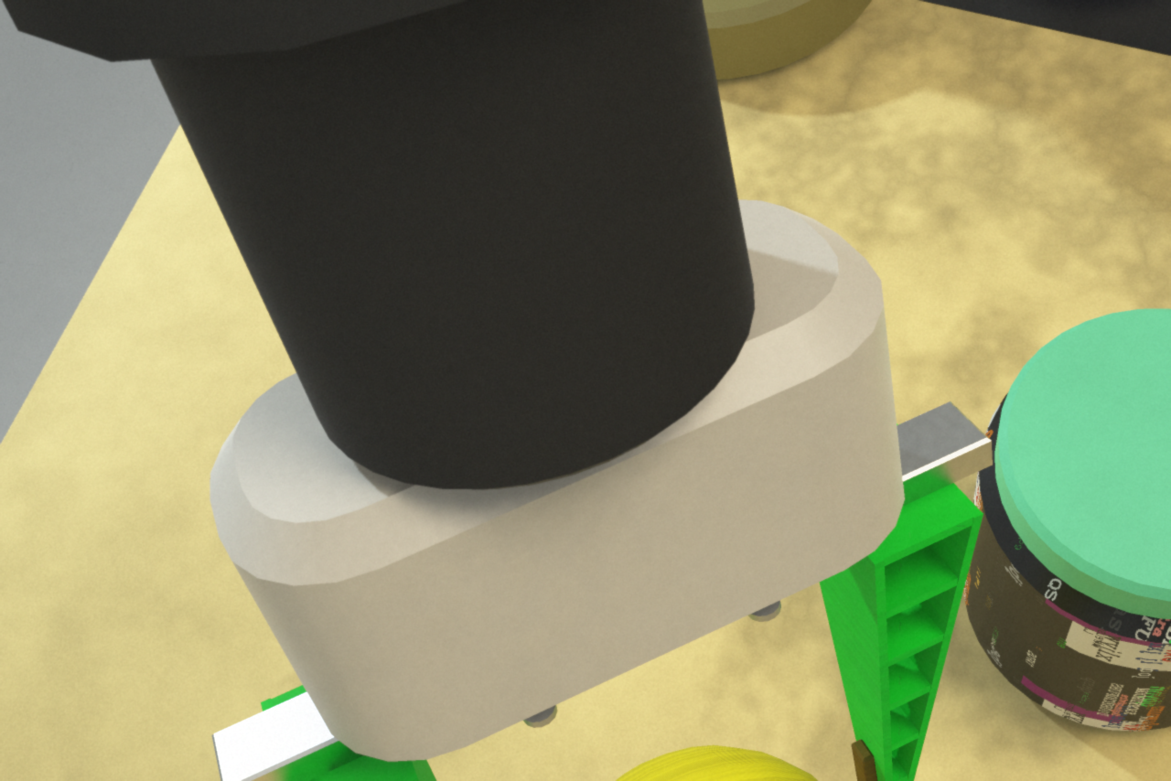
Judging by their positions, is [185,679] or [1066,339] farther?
[185,679]

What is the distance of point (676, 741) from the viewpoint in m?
0.401

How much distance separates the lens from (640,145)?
5.12 inches

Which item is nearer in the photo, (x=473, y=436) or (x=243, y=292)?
(x=473, y=436)

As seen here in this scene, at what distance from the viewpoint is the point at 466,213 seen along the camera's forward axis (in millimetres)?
125

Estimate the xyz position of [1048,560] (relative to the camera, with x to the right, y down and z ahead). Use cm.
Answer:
(10.7, 3.9, 31.5)

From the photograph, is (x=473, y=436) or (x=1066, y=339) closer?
(x=473, y=436)

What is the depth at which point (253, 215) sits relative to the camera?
0.133 metres

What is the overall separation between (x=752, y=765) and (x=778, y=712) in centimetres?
15.0

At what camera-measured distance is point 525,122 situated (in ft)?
0.398

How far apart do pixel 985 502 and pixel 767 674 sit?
0.100 meters

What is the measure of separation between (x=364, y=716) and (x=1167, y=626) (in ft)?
0.702

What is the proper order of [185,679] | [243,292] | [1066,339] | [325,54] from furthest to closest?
[243,292], [185,679], [1066,339], [325,54]

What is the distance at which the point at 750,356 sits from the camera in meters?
0.161

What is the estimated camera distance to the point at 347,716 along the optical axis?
17.2 cm

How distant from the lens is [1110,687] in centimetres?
34.6

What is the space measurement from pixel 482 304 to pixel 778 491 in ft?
0.183

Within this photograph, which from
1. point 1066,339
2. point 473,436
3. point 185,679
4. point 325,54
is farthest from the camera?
point 185,679

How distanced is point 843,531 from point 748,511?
1.7 cm

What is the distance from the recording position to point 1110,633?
0.317 metres

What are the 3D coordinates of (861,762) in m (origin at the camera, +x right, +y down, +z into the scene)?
(0.049, 0.067, 0.244)

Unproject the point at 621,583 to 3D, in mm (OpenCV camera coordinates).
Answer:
(4, 24, 169)

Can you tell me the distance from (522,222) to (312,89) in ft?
0.074
